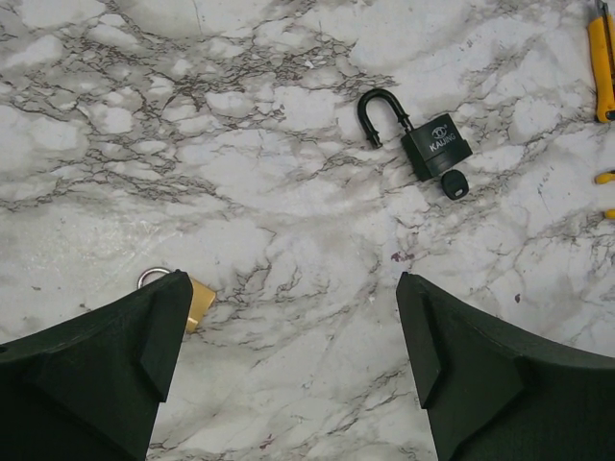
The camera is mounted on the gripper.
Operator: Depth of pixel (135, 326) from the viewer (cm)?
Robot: 10.2 cm
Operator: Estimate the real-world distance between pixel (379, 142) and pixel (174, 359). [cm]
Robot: 27.9 cm
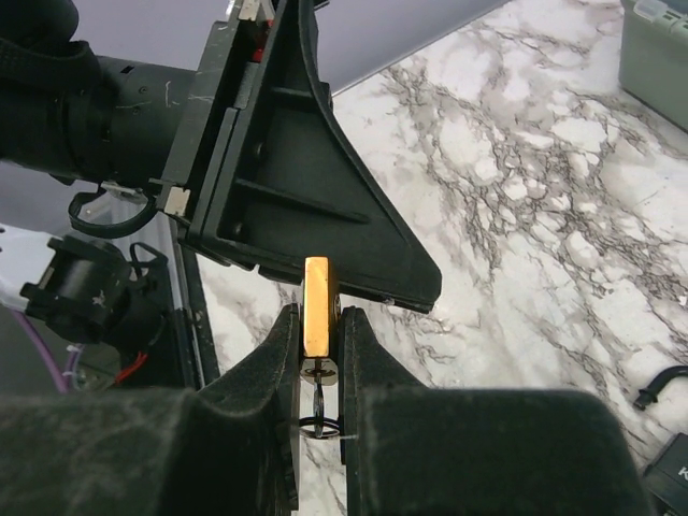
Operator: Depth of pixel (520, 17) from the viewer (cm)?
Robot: 57.2 cm
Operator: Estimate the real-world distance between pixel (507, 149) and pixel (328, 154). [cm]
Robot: 36.8 cm
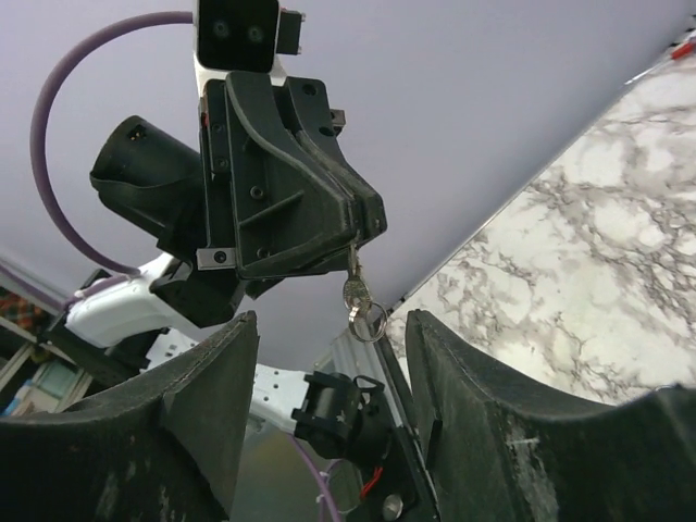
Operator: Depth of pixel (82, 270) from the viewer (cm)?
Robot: 67.8 cm
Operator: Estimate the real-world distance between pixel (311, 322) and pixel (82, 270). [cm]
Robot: 39.7 cm
